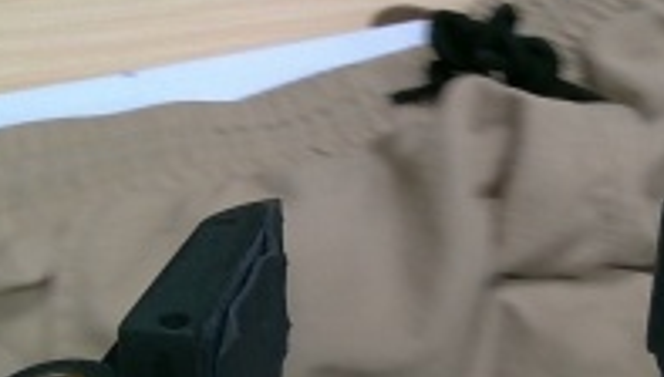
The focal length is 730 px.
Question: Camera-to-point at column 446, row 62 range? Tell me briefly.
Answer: Approximately 26.7 cm.

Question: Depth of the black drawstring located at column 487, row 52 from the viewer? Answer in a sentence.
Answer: It's 25.5 cm away.

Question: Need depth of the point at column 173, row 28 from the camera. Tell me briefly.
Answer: Close to 34.0 cm.

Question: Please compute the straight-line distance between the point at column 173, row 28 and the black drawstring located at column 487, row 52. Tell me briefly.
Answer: Best guess: 15.1 cm.

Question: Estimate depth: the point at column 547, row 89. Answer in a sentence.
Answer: Its depth is about 25.2 cm.

